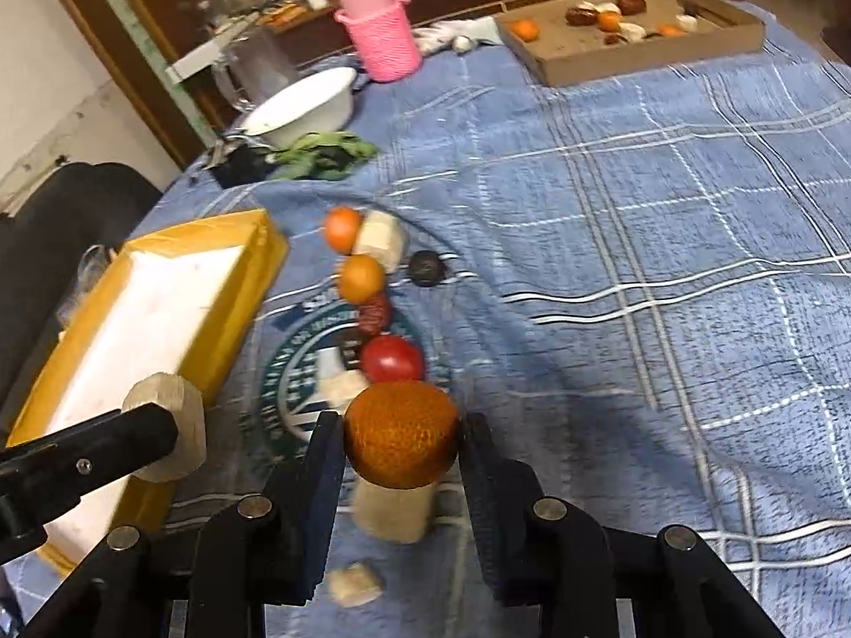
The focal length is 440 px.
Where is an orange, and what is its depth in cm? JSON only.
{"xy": [362, 280], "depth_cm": 27.2}
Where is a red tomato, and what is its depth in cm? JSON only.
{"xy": [390, 357], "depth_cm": 22.4}
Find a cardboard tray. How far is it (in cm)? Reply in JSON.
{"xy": [578, 62], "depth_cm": 35.4}
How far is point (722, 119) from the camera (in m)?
0.27
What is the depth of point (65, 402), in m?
0.36
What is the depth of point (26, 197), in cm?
96.9
